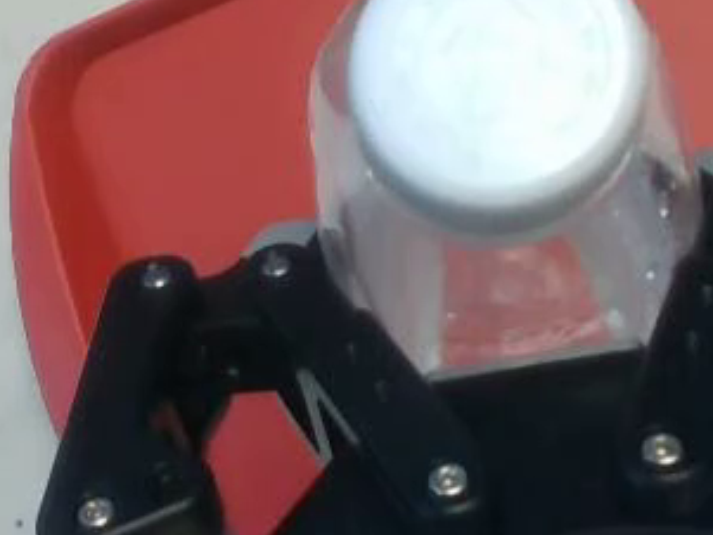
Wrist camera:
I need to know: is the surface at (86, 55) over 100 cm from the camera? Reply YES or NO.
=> NO
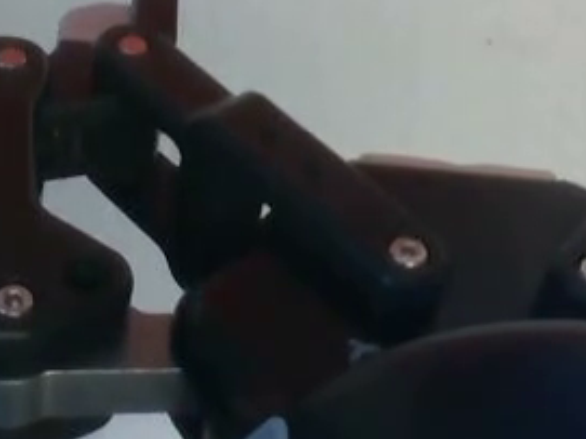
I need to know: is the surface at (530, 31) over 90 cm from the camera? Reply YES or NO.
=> NO
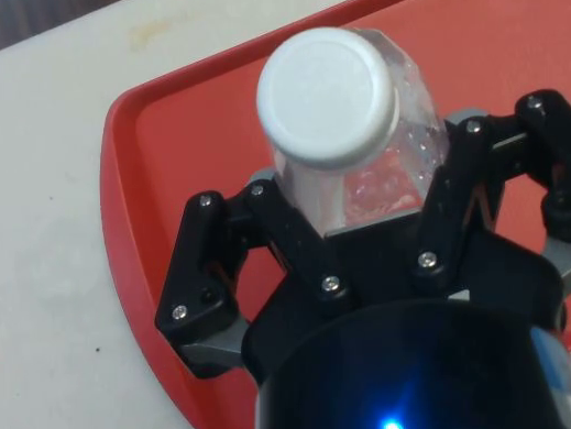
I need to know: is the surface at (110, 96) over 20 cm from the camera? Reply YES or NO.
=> YES
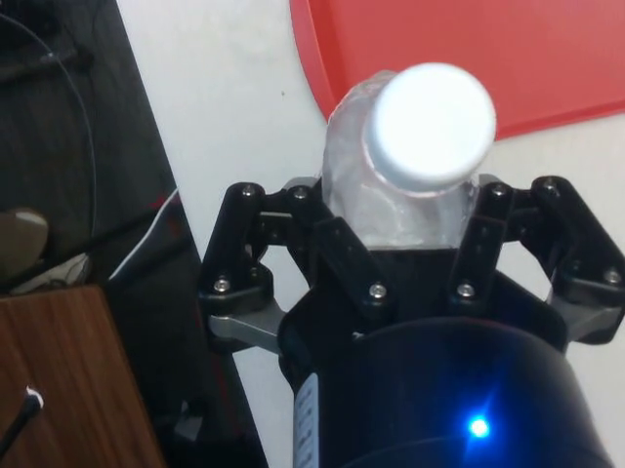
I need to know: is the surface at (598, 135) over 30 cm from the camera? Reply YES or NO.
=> YES
